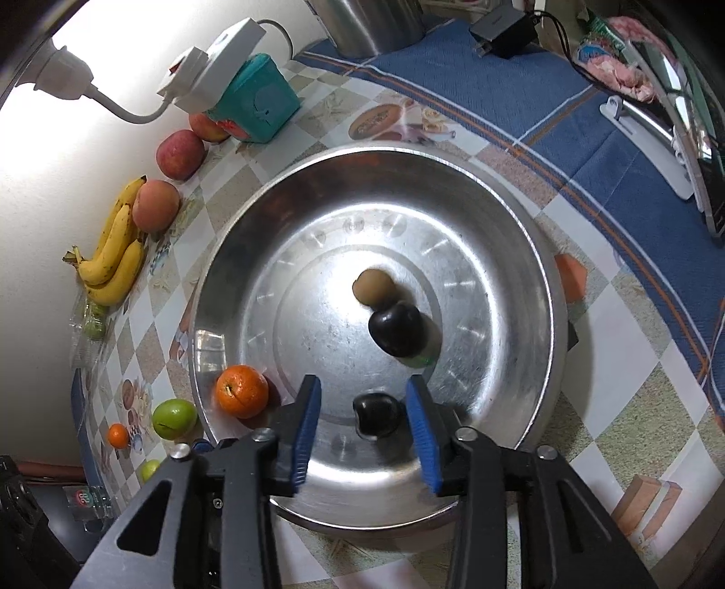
How far is the spot at <350, 127> from me, looking through this camera? Reply in plain English. Depth: 8.1 inches.
Let me know the depth of the small tan fruit at <373, 287>. Reply in plain English. The depth is 6.0 inches.
Estimate, in the real 3D scene, the distance from the spot at <549, 277> to the small tan fruit at <373, 287>. Reply in plain English. Approximately 3.6 inches.
In terms of distance from the camera, does the steel basin at <539, 290> exceed the dark cherry at <376, 416>? No
What's the camera's distance to the spot at <196, 322>? Reply in plain English. Estimated at 7.0 inches.
Checking: how far is the spot at <547, 459> from my camera right now? Reply in plain English. Looks like 2.4 inches.
If I drew a straight line from the dark cherry at <376, 416> to the steel basin at <539, 290>, how long would it be? Reply in plain English. That's roughly 3.9 inches.
